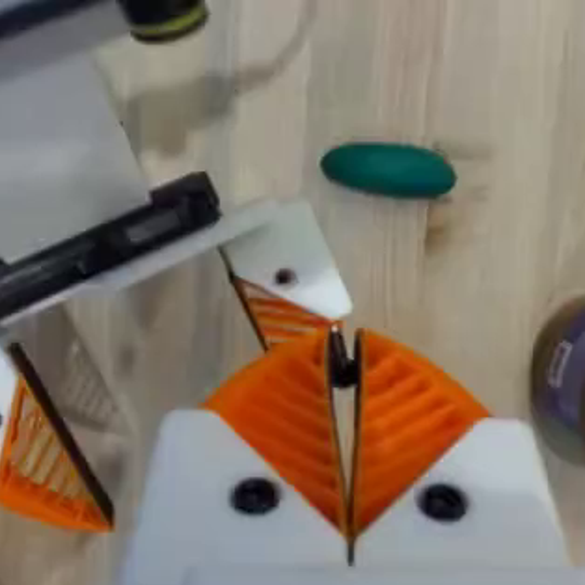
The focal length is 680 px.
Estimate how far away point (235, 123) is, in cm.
43.8
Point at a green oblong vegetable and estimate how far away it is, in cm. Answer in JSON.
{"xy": [384, 168], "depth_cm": 43.6}
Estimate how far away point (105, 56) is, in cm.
41.3
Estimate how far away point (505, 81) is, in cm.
47.7
